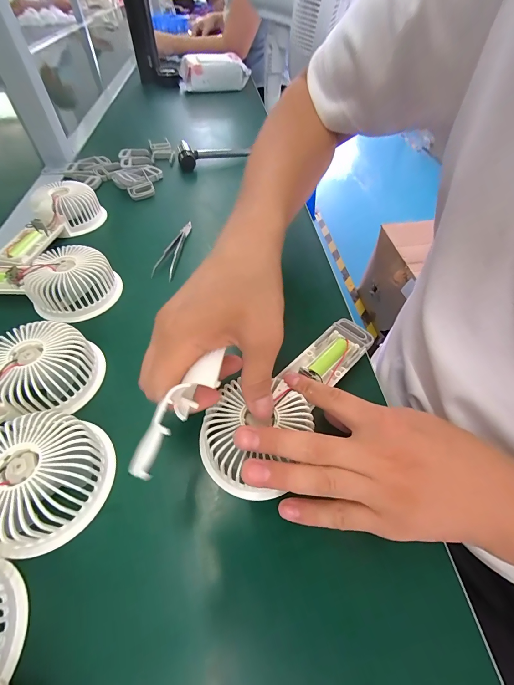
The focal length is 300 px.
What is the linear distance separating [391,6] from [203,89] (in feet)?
2.843

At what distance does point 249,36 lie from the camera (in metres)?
1.120

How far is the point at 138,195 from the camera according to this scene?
461 millimetres

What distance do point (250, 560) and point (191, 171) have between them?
22.41 inches

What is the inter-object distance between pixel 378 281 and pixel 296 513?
1.148 metres

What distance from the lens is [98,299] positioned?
1.023 feet

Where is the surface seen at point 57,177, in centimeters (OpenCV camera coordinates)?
(-35.1, -29.0, 52.6)

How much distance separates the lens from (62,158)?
126.5cm

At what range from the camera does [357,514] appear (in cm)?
18.6

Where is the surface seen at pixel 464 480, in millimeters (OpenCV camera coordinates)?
(123, 82, 178)

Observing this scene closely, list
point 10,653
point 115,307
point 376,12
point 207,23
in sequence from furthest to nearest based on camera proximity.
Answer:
point 207,23 → point 115,307 → point 376,12 → point 10,653

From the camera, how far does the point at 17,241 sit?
357 mm

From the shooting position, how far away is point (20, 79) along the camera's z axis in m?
0.931

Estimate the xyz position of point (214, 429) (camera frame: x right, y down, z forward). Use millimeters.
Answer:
(-32, 65, 225)

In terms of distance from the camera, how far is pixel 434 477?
179 mm

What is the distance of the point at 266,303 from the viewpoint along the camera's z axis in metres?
0.185

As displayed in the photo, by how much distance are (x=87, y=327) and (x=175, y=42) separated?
153.7cm

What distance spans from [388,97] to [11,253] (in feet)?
1.332

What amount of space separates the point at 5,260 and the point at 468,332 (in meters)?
0.465

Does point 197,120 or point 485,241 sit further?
point 197,120

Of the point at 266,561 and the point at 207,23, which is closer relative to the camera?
the point at 266,561

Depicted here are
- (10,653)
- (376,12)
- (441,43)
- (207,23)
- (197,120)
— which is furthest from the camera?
(207,23)
